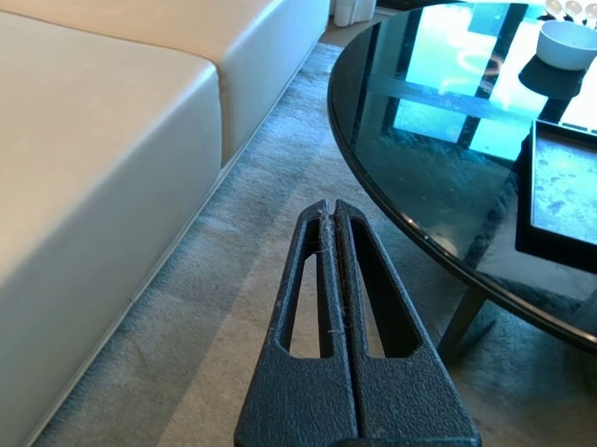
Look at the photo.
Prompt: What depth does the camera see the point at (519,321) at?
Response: 98.5 cm

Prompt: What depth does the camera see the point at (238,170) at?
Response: 130.8 cm

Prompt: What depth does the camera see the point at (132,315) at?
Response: 94.2 cm

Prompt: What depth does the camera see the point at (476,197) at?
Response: 59.5 cm

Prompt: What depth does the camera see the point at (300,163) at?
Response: 135.1 cm

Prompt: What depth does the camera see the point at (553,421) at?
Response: 83.4 cm

